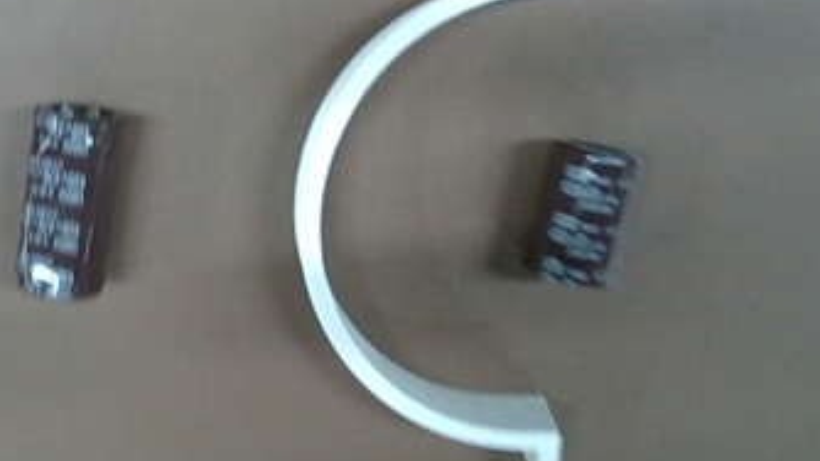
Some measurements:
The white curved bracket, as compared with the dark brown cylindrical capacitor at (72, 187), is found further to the right in the image.
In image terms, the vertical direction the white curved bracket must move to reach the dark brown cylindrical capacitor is up.
